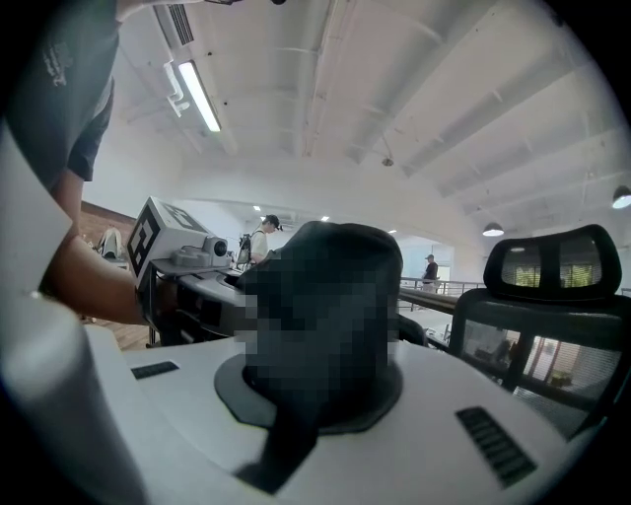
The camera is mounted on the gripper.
From the viewpoint of this photo, pixel [234, 137] is 2.32m away.
From the viewpoint of this photo, pixel [327, 205] is 3.14m away.
From the viewpoint of this photo, pixel [424, 246] is 4.33m away.
